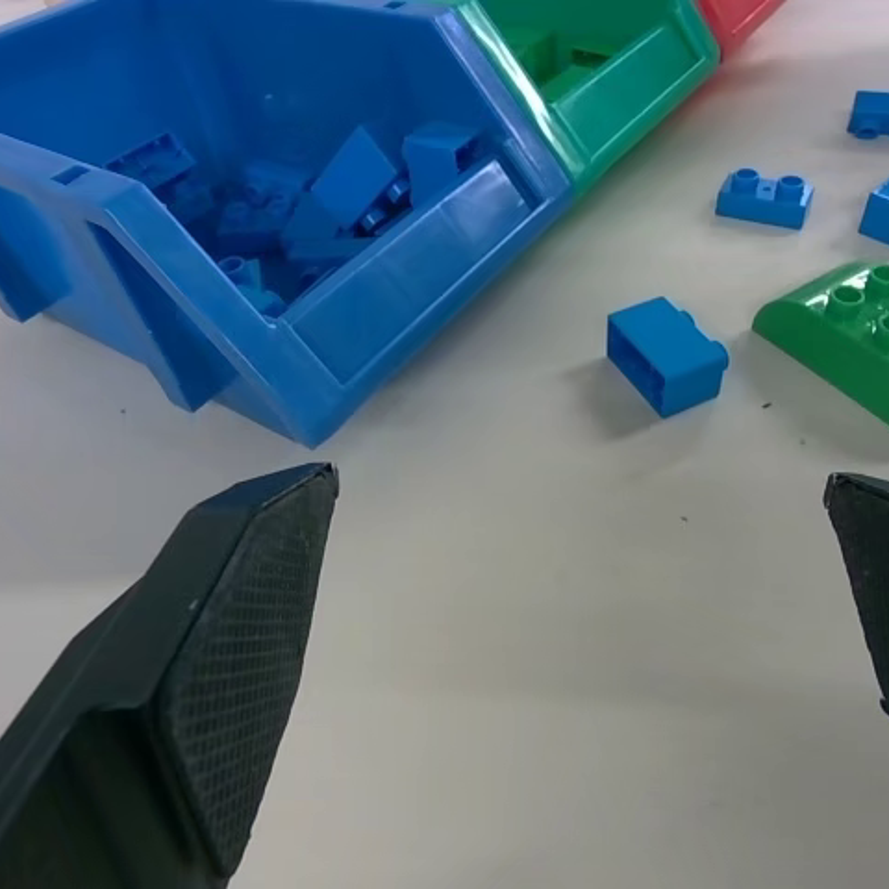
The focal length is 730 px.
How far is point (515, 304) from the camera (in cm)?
23.6
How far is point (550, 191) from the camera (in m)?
0.214
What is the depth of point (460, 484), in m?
0.187
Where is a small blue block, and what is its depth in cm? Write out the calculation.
Location: (656, 347)
Edges: (627, 309), (707, 399)
Span in the image = √((707 − 627)² + (399 − 309)²) = 120 px
Real span ≈ 3.4 cm
Distance from the camera = focal length × real span ÷ span in the image = 730 × 3.4 ÷ 120 = 20.7 cm
